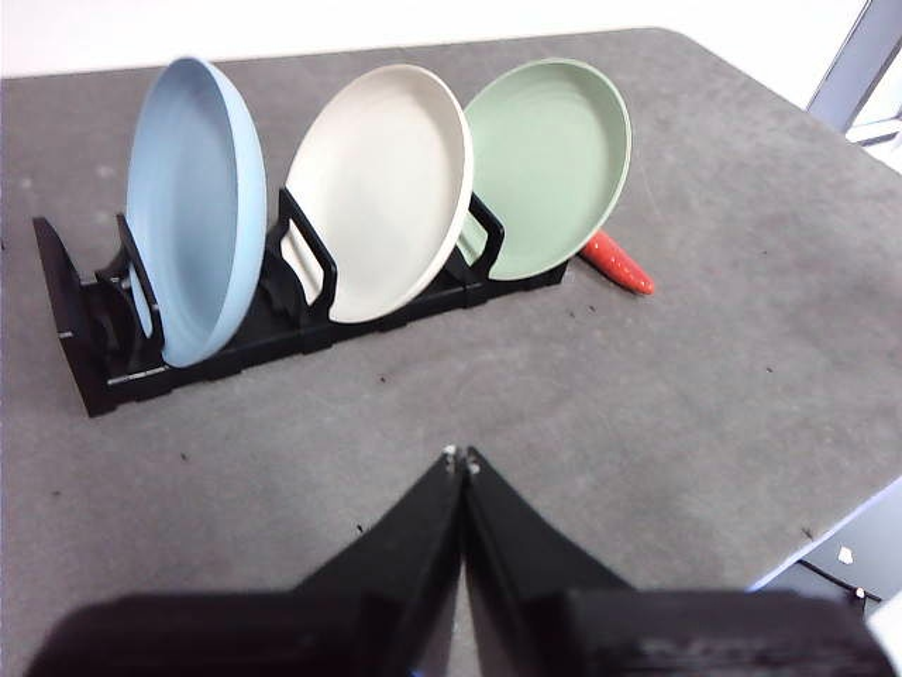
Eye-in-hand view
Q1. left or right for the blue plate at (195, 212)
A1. Left, no doubt.

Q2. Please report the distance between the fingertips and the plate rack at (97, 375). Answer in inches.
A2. Approximately 14.3 in.

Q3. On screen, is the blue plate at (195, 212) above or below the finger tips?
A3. In the image, the blue plate at (195, 212) is above the finger tips.

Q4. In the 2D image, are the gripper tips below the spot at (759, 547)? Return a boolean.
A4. False.

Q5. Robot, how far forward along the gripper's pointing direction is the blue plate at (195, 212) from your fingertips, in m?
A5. Estimated 0.347 m.

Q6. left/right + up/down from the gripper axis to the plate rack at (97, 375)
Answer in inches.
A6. Move 9.2 in to the left and 3.7 in down.

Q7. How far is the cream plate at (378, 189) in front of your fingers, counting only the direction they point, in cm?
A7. About 42.1 cm.

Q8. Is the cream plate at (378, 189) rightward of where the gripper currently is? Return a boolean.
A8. False

